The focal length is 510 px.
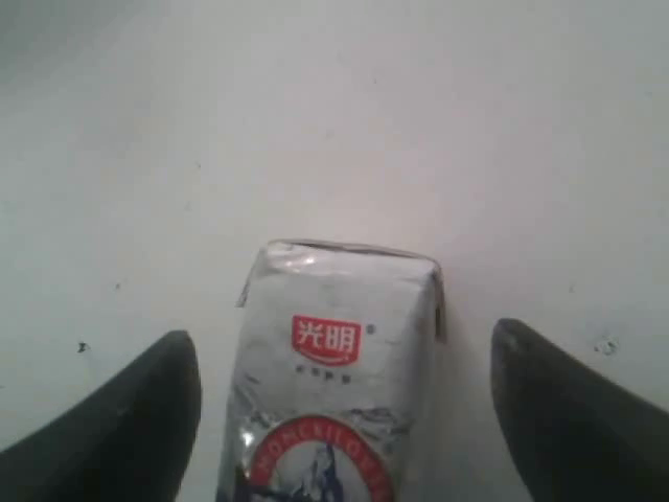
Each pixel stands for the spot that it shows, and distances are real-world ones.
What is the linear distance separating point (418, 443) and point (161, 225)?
10.8cm

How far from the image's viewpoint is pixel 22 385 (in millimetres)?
180

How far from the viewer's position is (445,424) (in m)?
0.160

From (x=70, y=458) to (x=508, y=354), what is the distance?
3.17 inches

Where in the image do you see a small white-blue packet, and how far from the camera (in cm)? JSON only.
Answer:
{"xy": [340, 366], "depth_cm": 11.8}

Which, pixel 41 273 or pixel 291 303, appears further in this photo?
pixel 41 273

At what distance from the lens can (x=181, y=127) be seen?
174 millimetres

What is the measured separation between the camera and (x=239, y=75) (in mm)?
172

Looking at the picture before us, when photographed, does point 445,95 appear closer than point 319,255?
No

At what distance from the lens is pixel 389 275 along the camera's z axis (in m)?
0.118

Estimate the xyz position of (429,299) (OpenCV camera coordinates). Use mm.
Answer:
(22, 16, 119)

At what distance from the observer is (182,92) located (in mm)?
174

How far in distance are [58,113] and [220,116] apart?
0.190 feet

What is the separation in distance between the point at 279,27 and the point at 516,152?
86 millimetres

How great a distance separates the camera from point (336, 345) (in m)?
0.118

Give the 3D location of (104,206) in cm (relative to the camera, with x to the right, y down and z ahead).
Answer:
(-7.8, -0.8, 17.7)

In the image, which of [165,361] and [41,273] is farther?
[41,273]

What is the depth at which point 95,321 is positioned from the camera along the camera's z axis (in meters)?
0.177
